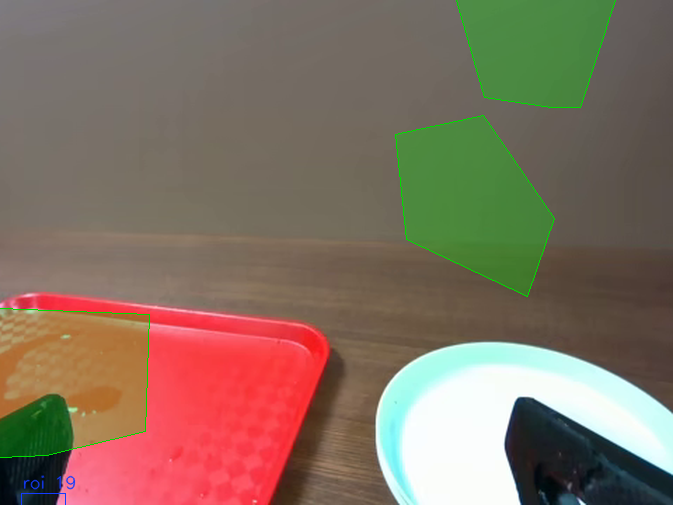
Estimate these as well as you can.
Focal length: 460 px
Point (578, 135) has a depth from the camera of 21.3 inches.
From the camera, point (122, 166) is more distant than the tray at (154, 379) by 11.3 inches.
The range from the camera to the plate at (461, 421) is 12.9 inches.
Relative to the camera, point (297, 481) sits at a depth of 11.5 inches.
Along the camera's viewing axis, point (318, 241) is 25.3 inches out.
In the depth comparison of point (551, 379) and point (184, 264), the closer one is point (551, 379).
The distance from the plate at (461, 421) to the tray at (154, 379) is 9.9 inches.
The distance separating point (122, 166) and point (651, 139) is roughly 27.0 inches.
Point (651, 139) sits 20.9 inches from the camera.
